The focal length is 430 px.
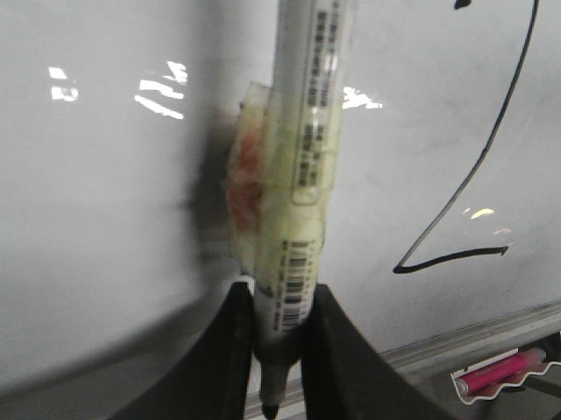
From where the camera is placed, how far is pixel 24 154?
8.9 centimetres

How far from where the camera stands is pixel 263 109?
0.285 feet

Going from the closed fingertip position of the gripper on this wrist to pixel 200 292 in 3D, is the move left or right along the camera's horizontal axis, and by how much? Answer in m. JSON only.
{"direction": "left", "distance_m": 0.022}

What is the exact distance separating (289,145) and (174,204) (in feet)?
0.14

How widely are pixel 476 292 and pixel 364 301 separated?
0.240 feet

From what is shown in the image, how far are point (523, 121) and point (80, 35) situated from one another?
16.4 centimetres

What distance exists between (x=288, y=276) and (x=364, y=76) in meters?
0.07

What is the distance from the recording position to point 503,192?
7.35 inches

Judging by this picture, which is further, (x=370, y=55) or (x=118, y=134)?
(x=370, y=55)

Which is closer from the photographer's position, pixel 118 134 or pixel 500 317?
pixel 118 134

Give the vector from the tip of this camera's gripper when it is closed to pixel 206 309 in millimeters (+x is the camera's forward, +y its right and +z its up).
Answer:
(7, -21, 0)

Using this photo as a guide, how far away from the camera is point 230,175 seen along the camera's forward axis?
93 mm

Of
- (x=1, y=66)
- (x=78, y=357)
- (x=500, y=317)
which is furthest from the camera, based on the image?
(x=500, y=317)

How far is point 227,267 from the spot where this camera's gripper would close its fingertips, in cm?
2.0

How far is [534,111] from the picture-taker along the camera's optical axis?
17.7 centimetres

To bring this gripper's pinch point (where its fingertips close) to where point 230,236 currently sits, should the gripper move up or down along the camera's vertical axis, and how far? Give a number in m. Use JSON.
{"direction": "up", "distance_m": 0.023}

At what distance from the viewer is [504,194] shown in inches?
7.38

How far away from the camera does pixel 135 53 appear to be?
3.68 inches

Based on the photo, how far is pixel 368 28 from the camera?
12.3 centimetres

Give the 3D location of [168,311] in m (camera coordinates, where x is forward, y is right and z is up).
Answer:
(0.117, -0.030, -0.032)

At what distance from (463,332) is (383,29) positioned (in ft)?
0.49

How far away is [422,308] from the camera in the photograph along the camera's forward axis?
184mm

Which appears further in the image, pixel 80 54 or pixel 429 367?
pixel 429 367

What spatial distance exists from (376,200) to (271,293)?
0.225 feet

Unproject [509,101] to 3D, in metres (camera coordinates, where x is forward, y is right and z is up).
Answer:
(0.167, 0.088, 0.035)

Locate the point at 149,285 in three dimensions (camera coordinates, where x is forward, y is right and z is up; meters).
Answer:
(0.112, -0.034, -0.024)

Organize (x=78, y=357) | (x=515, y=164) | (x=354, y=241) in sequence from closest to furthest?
(x=78, y=357) → (x=354, y=241) → (x=515, y=164)
